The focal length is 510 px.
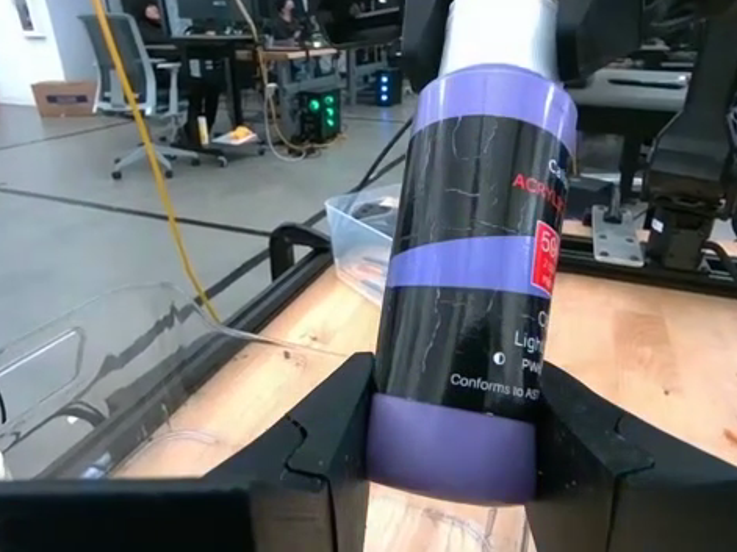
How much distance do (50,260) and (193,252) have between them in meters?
0.677

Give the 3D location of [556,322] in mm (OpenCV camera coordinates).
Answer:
(175, 44, 465)

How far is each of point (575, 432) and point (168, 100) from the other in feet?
13.698

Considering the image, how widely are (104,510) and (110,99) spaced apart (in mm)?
4251

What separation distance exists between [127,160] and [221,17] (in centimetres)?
130.8

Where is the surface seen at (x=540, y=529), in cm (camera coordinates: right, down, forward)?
(2.8, 4.2, 8.1)

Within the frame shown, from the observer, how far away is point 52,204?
127.24 inches

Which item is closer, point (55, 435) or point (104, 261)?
point (55, 435)

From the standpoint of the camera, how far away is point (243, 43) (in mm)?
3894

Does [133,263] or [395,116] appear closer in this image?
[133,263]

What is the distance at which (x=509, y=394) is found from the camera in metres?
0.081

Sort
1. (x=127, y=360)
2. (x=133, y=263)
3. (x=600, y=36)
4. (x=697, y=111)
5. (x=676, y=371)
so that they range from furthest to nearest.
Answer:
(x=133, y=263) → (x=697, y=111) → (x=676, y=371) → (x=127, y=360) → (x=600, y=36)

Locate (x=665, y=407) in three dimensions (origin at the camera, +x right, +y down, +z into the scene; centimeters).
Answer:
(21.8, 9.6, 36.1)

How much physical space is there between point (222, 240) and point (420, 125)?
275.9 centimetres

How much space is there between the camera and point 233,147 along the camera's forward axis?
4142 mm

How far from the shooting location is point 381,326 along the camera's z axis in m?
0.095

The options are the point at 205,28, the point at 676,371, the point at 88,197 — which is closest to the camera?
the point at 676,371

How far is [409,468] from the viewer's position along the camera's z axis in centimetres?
8.0

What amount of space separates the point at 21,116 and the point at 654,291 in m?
6.551

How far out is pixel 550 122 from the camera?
91mm

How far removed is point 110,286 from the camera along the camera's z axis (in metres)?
2.273

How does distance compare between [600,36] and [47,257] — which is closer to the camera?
[600,36]

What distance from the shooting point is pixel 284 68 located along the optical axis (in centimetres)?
437.9
